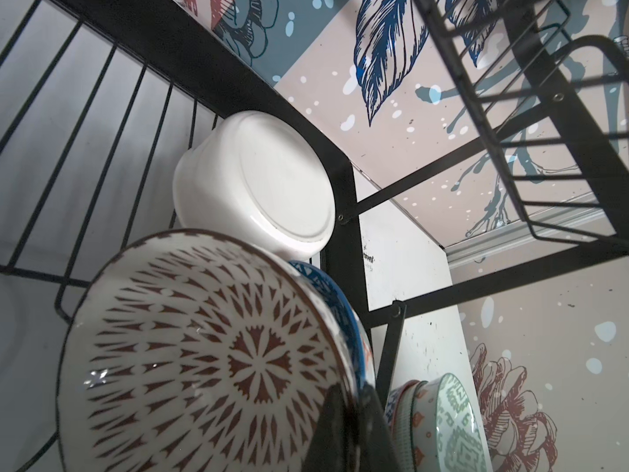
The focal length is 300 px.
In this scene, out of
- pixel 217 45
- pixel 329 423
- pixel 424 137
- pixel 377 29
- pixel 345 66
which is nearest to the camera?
pixel 329 423

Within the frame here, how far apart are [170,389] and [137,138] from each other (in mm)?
143

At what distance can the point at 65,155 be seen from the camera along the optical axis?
0.17m

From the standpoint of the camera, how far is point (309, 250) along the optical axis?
0.661 feet

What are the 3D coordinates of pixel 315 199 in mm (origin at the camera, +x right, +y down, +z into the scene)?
(2, -26, 221)

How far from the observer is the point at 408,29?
0.35 metres

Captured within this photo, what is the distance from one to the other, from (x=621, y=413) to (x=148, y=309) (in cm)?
68.1

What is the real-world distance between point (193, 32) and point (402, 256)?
0.40m

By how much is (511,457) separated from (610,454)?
153 millimetres

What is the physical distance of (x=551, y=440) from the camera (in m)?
0.48

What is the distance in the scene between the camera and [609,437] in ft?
1.41

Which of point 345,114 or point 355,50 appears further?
point 345,114

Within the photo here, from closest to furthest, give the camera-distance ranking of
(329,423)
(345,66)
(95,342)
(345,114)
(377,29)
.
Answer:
(329,423), (95,342), (377,29), (345,66), (345,114)

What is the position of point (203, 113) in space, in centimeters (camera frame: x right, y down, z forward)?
(-8.5, -9.1, 24.5)

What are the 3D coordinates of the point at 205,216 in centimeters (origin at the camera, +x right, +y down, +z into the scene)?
(-6.2, -1.1, 18.4)

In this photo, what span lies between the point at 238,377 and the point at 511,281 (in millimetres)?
159

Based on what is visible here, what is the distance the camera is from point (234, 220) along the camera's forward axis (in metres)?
0.17

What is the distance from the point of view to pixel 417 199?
1.949 ft

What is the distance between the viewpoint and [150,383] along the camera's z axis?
139 millimetres

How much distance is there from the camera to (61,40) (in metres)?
0.19

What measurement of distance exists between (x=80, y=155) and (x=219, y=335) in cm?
12.2

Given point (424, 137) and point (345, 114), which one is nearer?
point (345, 114)

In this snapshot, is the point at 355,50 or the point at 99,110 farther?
the point at 355,50
